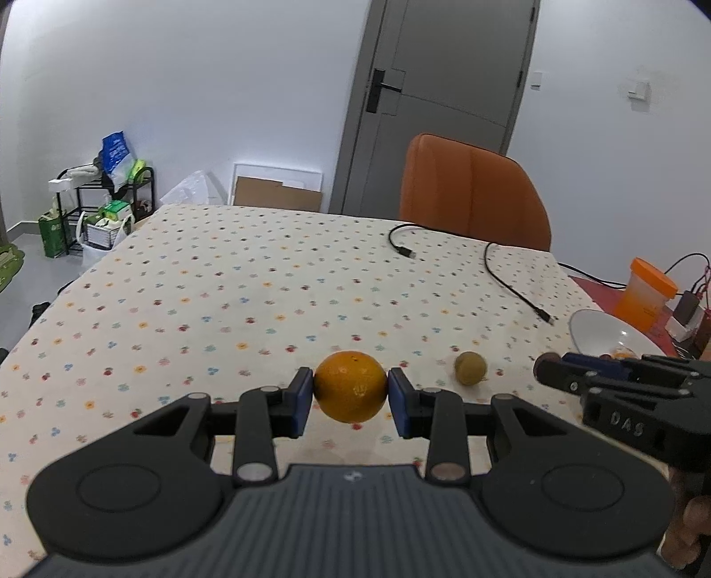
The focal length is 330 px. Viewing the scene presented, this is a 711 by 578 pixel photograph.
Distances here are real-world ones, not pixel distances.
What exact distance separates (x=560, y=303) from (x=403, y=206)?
0.30 m

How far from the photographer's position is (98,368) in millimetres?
178

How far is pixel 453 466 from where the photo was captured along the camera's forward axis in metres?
0.06

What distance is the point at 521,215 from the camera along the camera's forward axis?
0.70m

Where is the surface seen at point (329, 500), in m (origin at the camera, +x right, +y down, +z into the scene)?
(-0.004, 0.037, 0.052)

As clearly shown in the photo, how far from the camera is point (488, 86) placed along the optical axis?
1.33m

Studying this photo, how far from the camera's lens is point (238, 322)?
0.837ft

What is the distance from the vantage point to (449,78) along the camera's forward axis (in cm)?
131.9

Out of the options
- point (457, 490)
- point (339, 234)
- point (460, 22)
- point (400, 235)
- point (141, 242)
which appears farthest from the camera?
point (460, 22)

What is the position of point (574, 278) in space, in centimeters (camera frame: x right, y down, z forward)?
(42.0, -3.3, 52.0)

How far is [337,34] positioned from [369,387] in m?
1.64

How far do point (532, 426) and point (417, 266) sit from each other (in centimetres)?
33.3

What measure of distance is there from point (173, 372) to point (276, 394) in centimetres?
13.6

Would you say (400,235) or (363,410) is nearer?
(363,410)

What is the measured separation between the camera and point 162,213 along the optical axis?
40.5 centimetres

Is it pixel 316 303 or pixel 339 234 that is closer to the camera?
pixel 316 303

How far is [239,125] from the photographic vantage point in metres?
1.39
